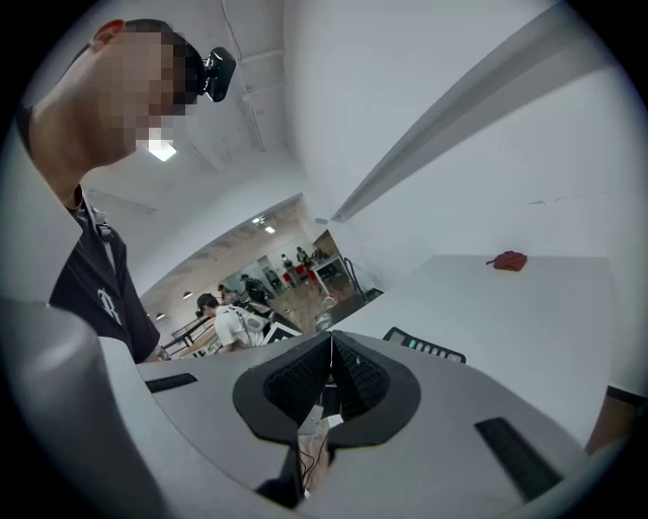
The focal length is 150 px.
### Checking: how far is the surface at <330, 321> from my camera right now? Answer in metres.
around 1.73 m

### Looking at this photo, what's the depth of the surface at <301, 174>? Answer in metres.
around 2.10 m

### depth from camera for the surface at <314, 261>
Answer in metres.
around 3.58 m

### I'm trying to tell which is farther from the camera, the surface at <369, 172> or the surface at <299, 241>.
the surface at <299, 241>

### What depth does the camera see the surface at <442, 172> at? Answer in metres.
around 0.55 m

